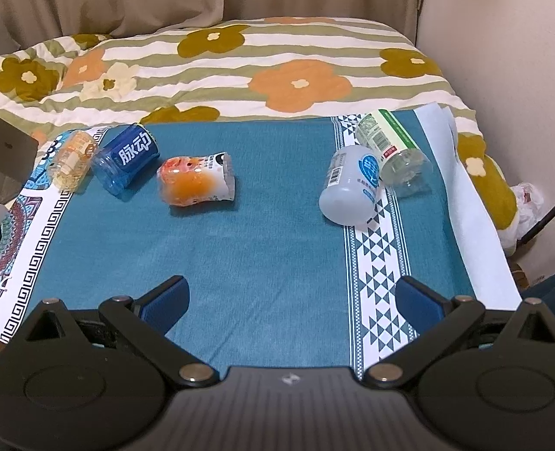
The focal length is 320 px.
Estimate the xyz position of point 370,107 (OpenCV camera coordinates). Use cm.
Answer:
(23.7, -30.1, 76.2)

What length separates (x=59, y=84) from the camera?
1036 millimetres

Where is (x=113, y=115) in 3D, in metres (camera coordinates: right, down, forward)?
(-0.498, -0.321, 0.840)

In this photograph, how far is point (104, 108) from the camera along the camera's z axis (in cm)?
86.7

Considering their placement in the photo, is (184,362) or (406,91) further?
(406,91)

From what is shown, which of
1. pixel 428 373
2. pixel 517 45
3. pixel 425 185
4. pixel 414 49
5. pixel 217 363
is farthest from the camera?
pixel 414 49

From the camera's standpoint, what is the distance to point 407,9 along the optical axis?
1120mm

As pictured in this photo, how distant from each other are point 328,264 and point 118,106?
0.875 m

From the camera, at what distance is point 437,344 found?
65mm

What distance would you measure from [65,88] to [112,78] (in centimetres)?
23.3

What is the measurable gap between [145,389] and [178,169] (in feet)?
1.054

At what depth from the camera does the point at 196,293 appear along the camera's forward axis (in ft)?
1.069

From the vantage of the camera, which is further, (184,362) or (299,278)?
(299,278)

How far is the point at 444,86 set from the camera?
77.0 centimetres

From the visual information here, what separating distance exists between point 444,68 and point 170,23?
4.047 ft

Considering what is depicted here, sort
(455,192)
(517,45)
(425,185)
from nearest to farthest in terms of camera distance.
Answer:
(455,192)
(425,185)
(517,45)

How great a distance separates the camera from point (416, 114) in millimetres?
477

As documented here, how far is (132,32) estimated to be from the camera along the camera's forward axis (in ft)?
4.215

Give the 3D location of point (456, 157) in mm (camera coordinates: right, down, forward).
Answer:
(217, -81, 342)

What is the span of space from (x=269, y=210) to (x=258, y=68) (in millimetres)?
704

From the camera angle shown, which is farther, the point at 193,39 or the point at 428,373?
the point at 193,39

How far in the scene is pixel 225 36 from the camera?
102.4 centimetres

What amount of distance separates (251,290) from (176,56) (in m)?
1.007
